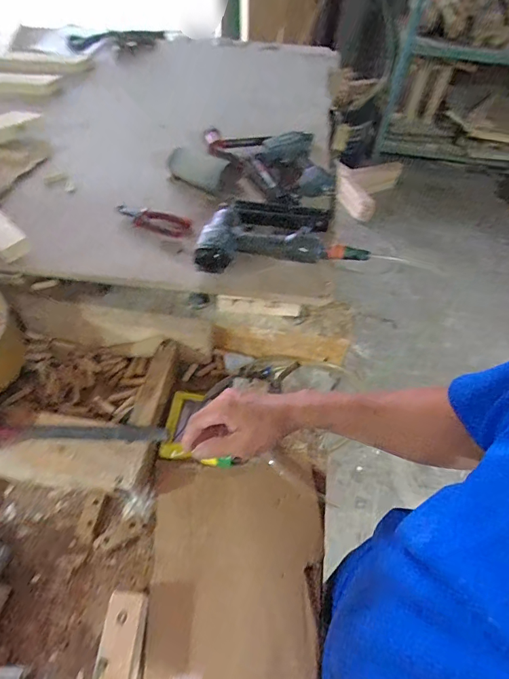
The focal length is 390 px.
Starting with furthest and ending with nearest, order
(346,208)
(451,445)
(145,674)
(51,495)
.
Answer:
1. (346,208)
2. (51,495)
3. (145,674)
4. (451,445)

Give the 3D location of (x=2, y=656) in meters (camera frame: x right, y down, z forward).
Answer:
(-0.324, 0.408, 0.498)

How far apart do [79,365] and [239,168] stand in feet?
1.86

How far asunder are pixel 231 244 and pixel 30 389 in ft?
1.56

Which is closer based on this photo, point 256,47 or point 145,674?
point 145,674

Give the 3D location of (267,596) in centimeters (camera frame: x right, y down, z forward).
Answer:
(1.8, 36.8, 55.5)

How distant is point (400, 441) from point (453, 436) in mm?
56

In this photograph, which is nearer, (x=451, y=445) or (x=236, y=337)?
(x=451, y=445)

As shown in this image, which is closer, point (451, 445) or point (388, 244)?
point (451, 445)

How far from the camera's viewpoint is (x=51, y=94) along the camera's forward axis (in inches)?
51.37

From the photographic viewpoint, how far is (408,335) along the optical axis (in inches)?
73.53

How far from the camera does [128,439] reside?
0.62 m

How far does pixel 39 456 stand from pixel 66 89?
4.217 feet

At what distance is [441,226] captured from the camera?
8.435 feet

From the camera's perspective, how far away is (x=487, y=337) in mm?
1851

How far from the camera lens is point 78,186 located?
898mm

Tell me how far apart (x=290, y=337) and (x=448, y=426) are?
1.201 feet

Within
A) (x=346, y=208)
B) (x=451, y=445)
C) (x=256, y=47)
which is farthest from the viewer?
(x=346, y=208)

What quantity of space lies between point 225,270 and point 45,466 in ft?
1.42

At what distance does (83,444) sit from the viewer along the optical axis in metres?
0.62

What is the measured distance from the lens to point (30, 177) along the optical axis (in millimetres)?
914

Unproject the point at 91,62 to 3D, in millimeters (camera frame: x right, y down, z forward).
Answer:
(-552, -942, 1316)

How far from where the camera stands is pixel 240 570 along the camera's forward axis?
572mm
